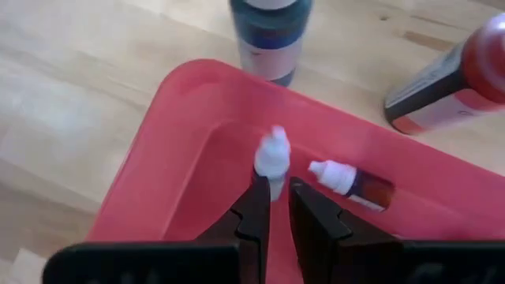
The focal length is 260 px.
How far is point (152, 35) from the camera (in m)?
0.180
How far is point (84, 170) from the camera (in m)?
0.169
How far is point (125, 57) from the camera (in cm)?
17.9
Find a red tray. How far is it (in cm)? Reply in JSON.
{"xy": [183, 178], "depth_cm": 16.3}
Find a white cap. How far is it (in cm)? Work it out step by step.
Position in the image: (335, 173)
Opposite edges: (308, 167), (353, 182)
Size in the image = √((353 − 308)² + (182 − 167)²) = 47 px
True size ≈ 2.6 cm
Depth = focal length × true size ÷ size in the image = 260 × 2.6 ÷ 47 = 14.4 cm
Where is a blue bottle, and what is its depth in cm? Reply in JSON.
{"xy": [271, 20], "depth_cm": 9.7}
